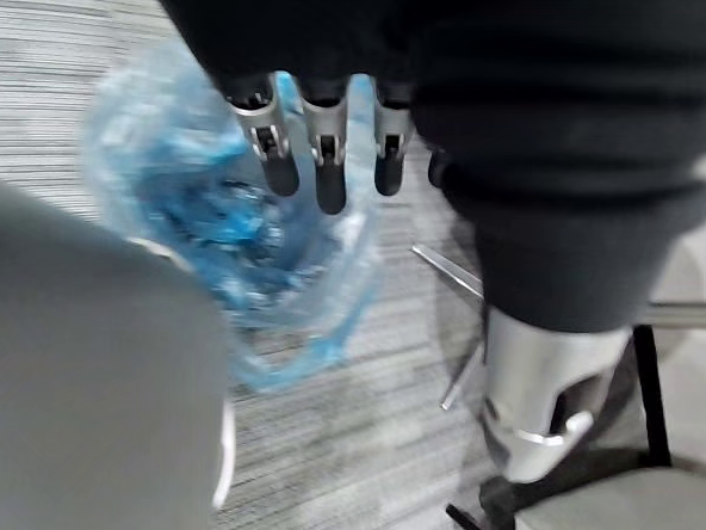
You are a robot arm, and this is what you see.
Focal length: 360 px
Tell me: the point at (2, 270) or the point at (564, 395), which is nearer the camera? point at (564, 395)
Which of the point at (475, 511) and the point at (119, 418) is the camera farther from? point at (475, 511)
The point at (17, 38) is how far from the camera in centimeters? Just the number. 50.2
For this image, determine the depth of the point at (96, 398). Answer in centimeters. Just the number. 13.6
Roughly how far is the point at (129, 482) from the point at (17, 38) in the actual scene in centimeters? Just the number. 64.1
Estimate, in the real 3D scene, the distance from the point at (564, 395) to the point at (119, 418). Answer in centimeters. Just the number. 15.6
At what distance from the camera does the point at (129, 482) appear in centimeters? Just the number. 14.4
